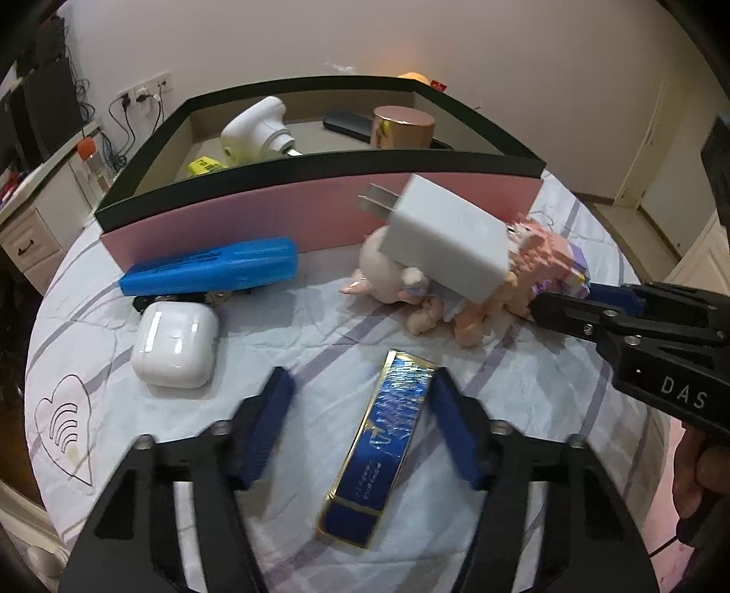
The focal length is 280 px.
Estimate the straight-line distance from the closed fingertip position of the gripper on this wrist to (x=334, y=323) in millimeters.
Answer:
26

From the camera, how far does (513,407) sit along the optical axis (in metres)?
0.111

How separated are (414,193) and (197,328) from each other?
109 millimetres

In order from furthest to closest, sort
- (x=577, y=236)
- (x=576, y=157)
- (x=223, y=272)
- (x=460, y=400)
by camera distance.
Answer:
(x=576, y=157), (x=577, y=236), (x=223, y=272), (x=460, y=400)

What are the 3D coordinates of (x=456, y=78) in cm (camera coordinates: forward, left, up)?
(90.0, -43.6, 97.9)

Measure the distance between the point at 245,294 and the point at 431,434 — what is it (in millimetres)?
113

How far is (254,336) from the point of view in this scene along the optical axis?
0.126 meters

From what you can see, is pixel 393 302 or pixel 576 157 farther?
pixel 576 157

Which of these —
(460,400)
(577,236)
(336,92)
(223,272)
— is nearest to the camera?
(460,400)

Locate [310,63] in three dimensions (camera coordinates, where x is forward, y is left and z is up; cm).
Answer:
(76.0, 17.8, 88.2)

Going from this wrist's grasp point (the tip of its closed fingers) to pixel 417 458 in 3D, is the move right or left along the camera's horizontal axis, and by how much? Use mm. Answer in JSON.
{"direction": "right", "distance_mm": 24}

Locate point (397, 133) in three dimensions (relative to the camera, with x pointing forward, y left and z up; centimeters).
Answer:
(16.5, -2.6, 11.3)

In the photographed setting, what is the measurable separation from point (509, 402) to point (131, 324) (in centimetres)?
20.3

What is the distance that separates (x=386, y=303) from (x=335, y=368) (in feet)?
0.132

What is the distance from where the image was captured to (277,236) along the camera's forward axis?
14.4cm

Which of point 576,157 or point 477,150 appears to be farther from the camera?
point 576,157

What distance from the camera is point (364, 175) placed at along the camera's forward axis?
0.422 feet

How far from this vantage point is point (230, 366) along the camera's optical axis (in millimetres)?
117

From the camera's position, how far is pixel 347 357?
125 mm

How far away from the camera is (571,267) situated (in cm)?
10.5

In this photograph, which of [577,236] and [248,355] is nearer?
[248,355]

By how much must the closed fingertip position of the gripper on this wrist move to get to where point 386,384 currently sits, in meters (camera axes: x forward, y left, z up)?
(-0.016, -0.012, 0.000)

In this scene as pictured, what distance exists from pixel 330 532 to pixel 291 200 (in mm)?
145

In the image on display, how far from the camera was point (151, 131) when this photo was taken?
0.742m

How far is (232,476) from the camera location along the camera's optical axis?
2.37 inches

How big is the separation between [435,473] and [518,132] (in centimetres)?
171.7

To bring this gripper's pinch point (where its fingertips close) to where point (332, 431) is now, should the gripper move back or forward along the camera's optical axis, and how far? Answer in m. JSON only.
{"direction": "back", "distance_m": 0.026}
